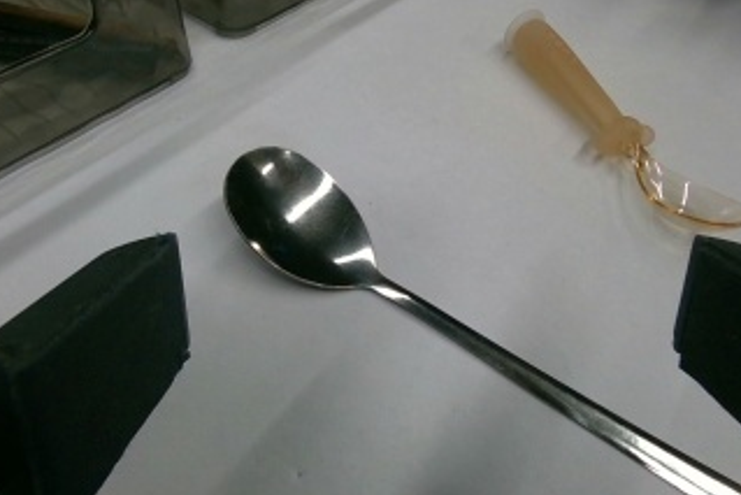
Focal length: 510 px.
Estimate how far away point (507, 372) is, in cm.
13.8
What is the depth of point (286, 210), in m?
0.15
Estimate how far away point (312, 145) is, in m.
0.19
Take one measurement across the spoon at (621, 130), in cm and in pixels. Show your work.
Physical size ≈ 12.3 cm
Endpoints: (510, 29), (726, 227)
Size in the image = √((726 - 510)² + (227 - 29)²) = 293 px
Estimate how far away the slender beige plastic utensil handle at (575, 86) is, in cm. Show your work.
Physical size ≈ 1.6 cm
Endpoints: (560, 102), (588, 75)
Size in the image = √((588 - 560)² + (102 - 75)²) = 39 px
Depth = focal length · physical size / size in the image = 510 · 1.6 / 39 = 20.9 cm
